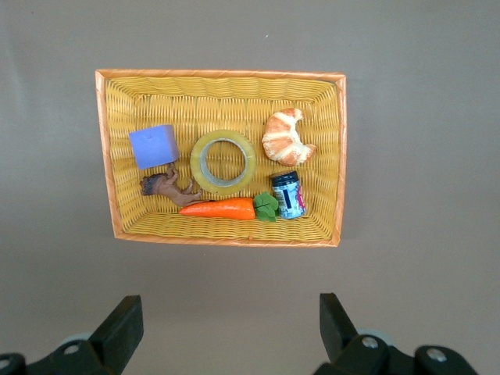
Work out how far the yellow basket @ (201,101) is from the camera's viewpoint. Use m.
0.531

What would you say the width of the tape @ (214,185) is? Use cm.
11.0

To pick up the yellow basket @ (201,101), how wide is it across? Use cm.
38.9

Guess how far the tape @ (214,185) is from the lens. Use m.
0.526

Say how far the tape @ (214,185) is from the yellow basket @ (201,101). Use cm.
14.9

